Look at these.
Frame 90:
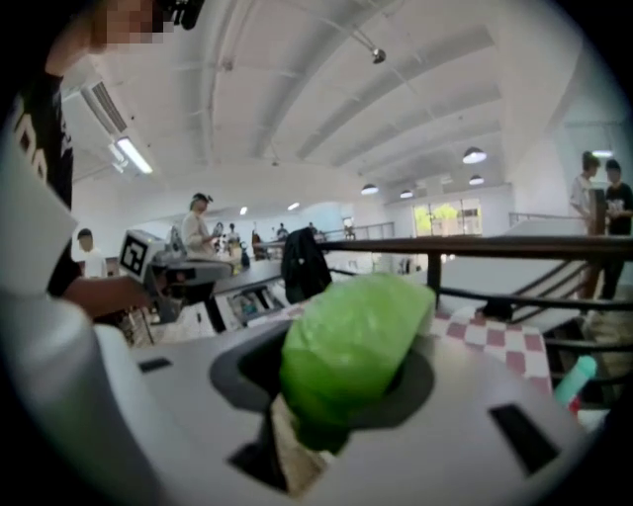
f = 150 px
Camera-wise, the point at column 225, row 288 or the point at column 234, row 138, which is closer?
The point at column 225, row 288.
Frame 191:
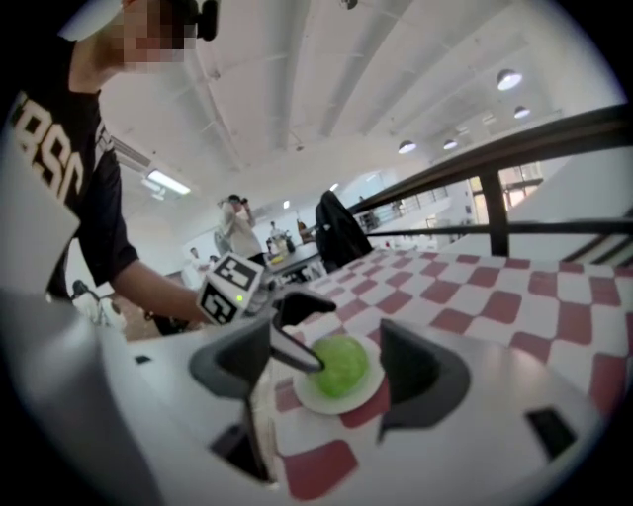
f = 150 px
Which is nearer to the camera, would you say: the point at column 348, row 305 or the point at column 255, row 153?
The point at column 348, row 305.
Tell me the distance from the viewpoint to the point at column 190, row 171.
2.72 m.
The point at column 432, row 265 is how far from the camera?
0.39 m.
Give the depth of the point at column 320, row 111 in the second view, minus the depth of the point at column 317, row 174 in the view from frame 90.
-2.09 m.
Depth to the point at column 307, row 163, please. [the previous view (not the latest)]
4.85 m.
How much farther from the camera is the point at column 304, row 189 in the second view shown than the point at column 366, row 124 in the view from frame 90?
1.45 m.
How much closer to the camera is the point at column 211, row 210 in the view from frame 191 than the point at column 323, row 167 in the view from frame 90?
1.33 m.
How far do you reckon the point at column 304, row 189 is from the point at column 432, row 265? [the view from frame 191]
4.77 m.
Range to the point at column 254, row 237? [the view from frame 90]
4.34 m.
